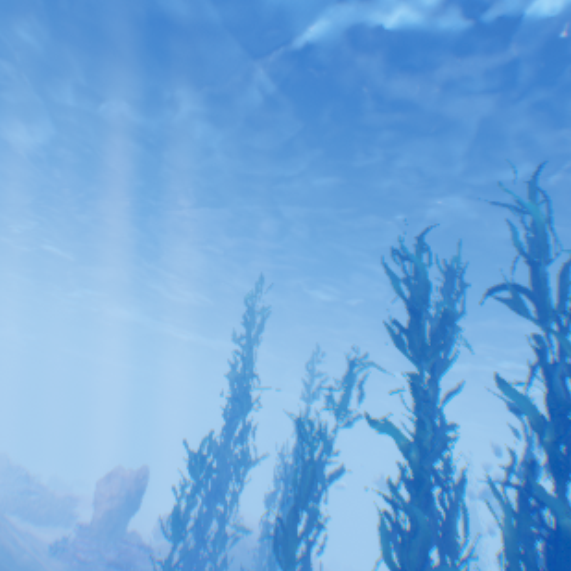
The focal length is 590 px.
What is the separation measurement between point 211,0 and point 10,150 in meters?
14.1

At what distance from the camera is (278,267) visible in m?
28.7

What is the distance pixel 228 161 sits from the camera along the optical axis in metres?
19.9

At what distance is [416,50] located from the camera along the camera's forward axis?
1323 cm

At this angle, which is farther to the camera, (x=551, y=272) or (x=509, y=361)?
(x=509, y=361)

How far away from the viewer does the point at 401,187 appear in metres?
19.2

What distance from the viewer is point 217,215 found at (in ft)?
80.3

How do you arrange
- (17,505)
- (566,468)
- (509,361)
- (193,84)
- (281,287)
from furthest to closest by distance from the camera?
(509,361)
(281,287)
(17,505)
(193,84)
(566,468)

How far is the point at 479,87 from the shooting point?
1406cm

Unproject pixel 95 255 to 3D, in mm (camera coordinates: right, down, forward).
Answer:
(-11247, -1841, 33943)

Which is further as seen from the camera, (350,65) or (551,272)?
(551,272)

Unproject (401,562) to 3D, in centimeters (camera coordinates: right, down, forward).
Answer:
(138, 334, 845)

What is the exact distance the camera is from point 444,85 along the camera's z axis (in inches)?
560

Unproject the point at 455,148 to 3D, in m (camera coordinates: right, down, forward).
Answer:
(4.64, -3.90, 16.63)

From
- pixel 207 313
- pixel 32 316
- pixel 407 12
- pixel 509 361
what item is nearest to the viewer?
pixel 407 12

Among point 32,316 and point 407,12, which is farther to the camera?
point 32,316

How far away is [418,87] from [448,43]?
5.57 ft

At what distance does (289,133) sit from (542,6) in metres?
7.86

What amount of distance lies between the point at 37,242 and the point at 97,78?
20166 millimetres

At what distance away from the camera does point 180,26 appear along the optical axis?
45.4ft

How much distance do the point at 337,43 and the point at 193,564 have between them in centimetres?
1199

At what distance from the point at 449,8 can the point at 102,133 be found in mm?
12776

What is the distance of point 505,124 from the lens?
49.9 feet
